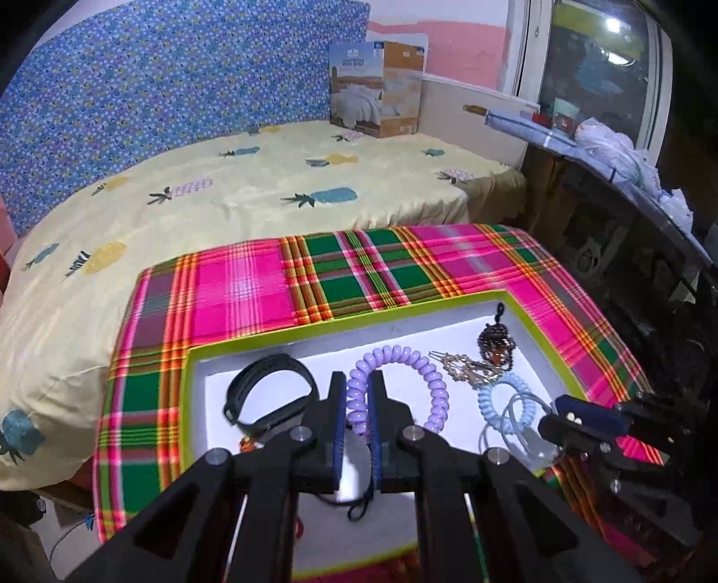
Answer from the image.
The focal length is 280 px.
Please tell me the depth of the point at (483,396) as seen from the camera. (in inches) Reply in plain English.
Estimated at 7.4 in.
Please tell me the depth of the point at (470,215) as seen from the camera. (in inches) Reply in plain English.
Estimated at 28.7 in.
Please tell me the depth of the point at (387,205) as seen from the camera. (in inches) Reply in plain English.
Estimated at 22.4 in.
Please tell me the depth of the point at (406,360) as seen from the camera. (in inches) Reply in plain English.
Estimated at 5.5 in.
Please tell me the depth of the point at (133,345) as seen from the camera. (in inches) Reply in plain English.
Estimated at 7.5 in.
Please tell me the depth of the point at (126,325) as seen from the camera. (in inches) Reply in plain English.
Estimated at 8.1 in.
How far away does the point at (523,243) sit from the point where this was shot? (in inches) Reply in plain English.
14.4 in or so.
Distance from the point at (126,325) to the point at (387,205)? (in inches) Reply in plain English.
Around 20.9 in, point to point.
